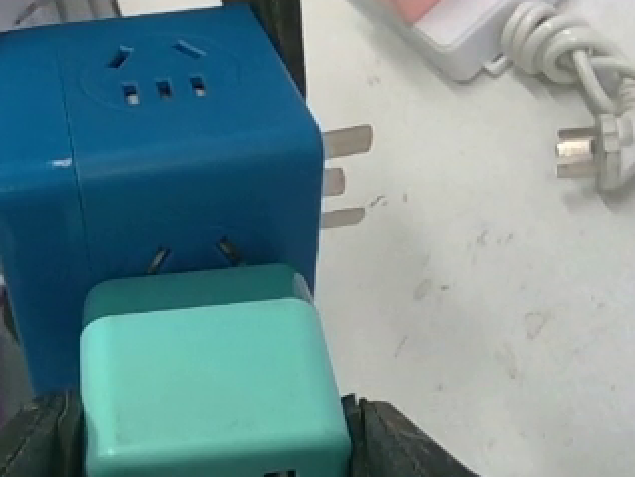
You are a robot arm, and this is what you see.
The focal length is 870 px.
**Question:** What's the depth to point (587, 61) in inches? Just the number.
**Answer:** 16.6

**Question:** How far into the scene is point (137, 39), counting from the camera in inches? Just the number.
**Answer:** 7.0

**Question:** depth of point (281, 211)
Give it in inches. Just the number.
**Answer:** 6.3

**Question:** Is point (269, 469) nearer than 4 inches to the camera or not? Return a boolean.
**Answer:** False

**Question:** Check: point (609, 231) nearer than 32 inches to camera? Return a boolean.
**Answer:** True

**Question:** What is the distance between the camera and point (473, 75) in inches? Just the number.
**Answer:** 18.7

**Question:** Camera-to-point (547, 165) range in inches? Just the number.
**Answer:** 17.1

